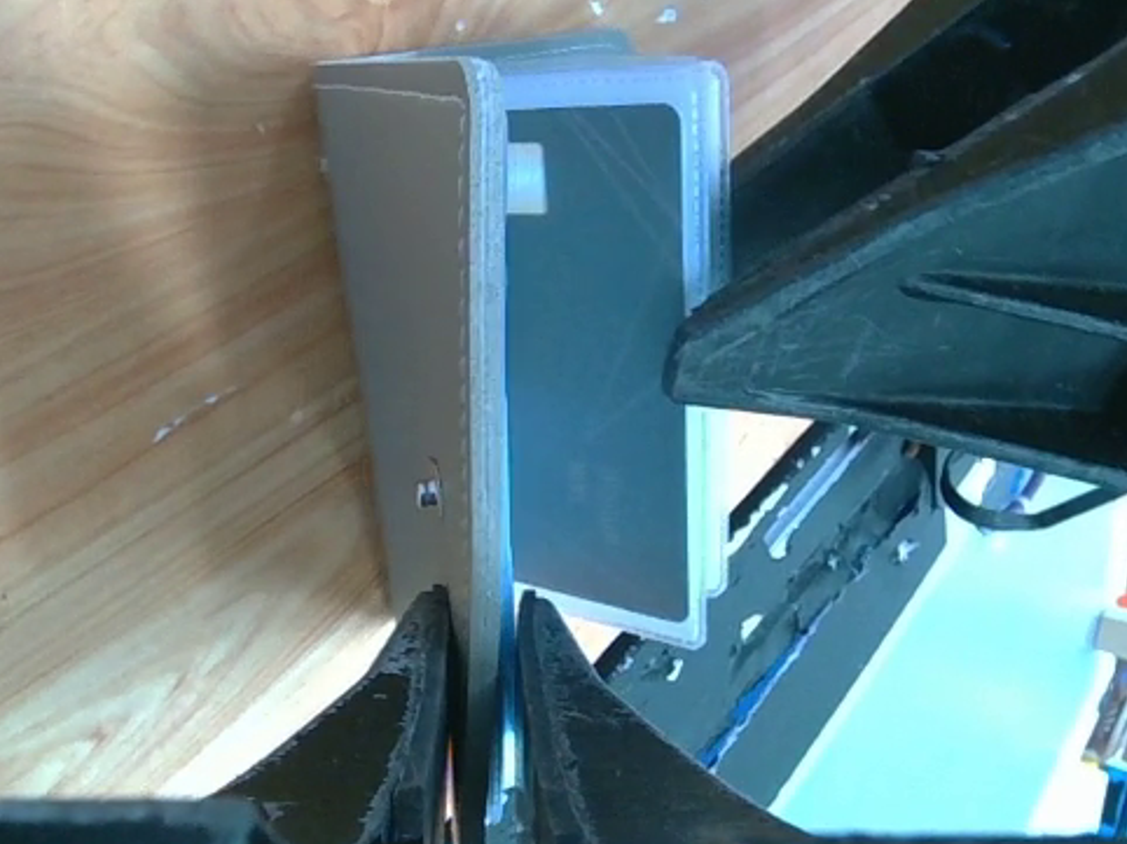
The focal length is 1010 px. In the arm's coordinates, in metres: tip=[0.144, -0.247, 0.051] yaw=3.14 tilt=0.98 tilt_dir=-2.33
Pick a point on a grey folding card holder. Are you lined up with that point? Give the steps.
Grey folding card holder: pixel (473, 340)
Going straight down, the gripper lands at: (297, 546)
Offset right in the image: about -0.017 m (as if seen from straight overhead; perspective puts the point's pixel right of the landing spot)
Offset up in the image: about 0.042 m
Image right, in the arm's axes = (cos(yaw), sin(yaw)) = (cos(3.14), sin(3.14)) = (-1.000, 0.002)
Image up, in the arm's axes = (-sin(yaw), cos(yaw)) = (-0.002, -1.000)
Move = offset right * image right + offset up * image up = -0.017 * (-1.000, 0.002) + 0.042 * (-0.002, -1.000) = (0.017, -0.042) m
Goal = tip + move = (0.144, -0.247) + (0.017, -0.042) = (0.161, -0.289) m
Length of the move = sqrt(0.017^2 + (-0.042)^2) = 0.045 m
Lined up (within 0.02 m)? 0.045 >= 0.02, so no
